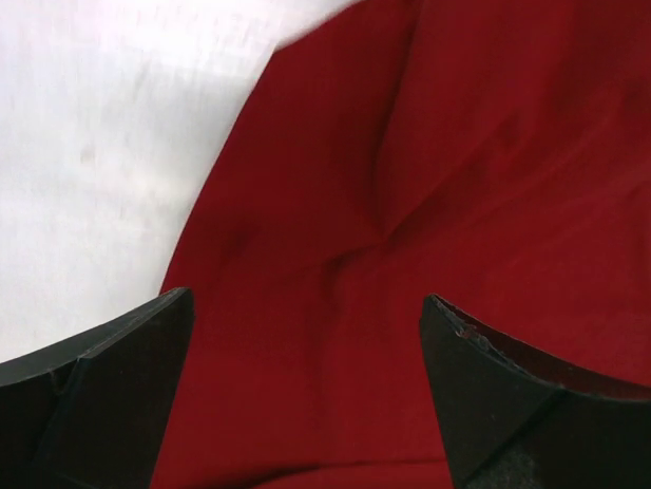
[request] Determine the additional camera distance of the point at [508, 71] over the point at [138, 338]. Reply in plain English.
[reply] Compared with the point at [138, 338], the point at [508, 71] is farther from the lens by 3.9 inches.
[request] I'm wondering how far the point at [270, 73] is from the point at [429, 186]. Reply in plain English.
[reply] The distance separating the point at [429, 186] and the point at [270, 73] is roughly 3.9 inches.
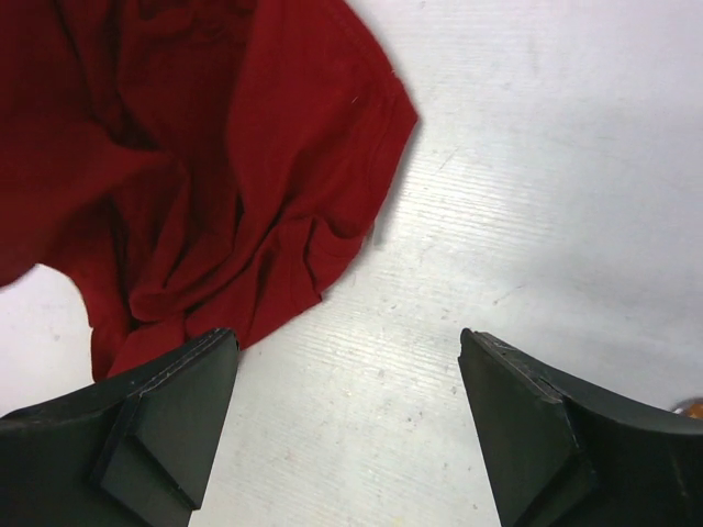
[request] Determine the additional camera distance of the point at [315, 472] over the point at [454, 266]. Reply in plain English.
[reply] Compared with the point at [454, 266], the point at [315, 472] is farther from the lens by 1.8 inches.
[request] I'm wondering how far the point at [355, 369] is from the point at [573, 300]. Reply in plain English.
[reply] The distance separating the point at [573, 300] and the point at [355, 369] is roughly 6.2 inches.
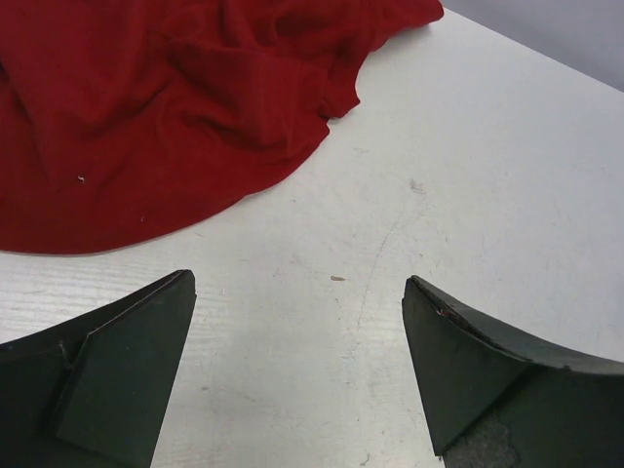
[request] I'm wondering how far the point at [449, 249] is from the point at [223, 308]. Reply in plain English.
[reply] The distance separating the point at [223, 308] and the point at [449, 249] is roughly 8.6 inches.
